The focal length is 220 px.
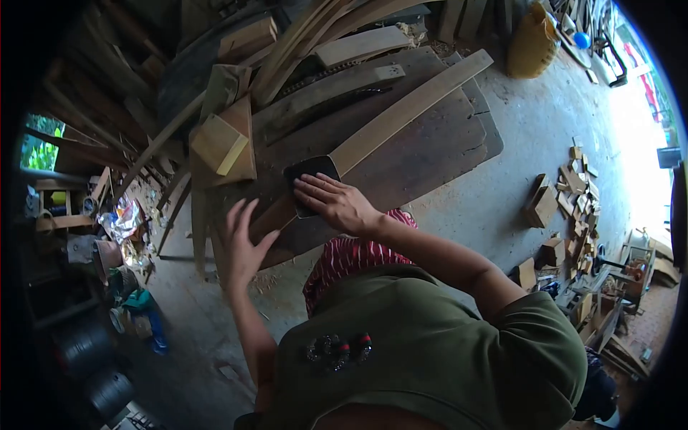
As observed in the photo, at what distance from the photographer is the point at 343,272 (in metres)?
0.41

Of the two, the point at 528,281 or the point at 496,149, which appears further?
the point at 528,281

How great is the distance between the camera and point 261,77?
41.5 centimetres

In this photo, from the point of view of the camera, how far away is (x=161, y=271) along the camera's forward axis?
1.35 metres

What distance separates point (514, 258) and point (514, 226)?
24.6 cm

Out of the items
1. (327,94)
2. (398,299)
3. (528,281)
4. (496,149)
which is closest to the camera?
(398,299)

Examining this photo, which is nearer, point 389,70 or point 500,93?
point 389,70

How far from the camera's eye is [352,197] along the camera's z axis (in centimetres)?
38.2

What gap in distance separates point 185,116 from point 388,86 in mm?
618

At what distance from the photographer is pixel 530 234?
1.26m

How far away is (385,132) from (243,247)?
341 mm

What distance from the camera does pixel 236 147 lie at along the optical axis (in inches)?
16.44

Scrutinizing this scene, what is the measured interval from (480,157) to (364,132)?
290mm

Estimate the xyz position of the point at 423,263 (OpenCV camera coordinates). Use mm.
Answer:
(121, 78, 349)

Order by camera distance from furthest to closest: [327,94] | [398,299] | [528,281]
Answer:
1. [528,281]
2. [327,94]
3. [398,299]

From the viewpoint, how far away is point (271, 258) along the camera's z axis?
0.47 metres

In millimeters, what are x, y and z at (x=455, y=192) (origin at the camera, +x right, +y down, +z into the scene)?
(657, -153, 1270)

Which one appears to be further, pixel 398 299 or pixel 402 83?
pixel 402 83

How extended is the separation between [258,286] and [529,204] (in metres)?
1.99

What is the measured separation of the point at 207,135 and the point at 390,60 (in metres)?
0.47

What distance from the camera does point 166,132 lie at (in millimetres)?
498

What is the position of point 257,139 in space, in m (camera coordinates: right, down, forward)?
(-0.221, -0.184, 0.465)

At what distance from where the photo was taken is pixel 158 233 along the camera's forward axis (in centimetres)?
132.9
